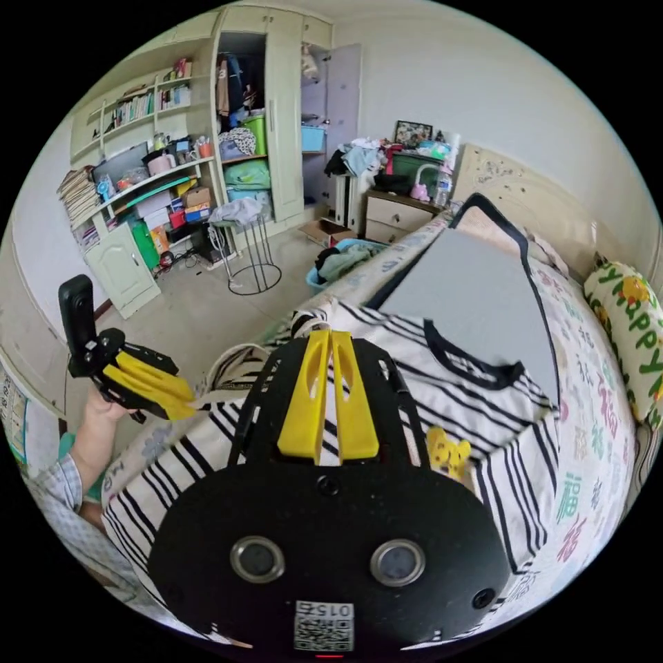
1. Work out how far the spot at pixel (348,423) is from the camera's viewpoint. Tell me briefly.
Around 6.7 cm.
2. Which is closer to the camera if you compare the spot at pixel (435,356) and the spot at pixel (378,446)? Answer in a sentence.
The spot at pixel (378,446) sits closer.
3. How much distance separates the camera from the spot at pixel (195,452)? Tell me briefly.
19.6 cm, roughly.
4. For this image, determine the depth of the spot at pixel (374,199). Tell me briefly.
Maybe 128.0 cm.
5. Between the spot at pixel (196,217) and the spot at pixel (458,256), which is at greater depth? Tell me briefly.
The spot at pixel (196,217), by depth.
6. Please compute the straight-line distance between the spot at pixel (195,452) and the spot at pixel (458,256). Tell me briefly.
Roughly 91.7 cm in a straight line.
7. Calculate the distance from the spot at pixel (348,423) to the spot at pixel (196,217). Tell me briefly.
About 194.9 cm, straight-line.
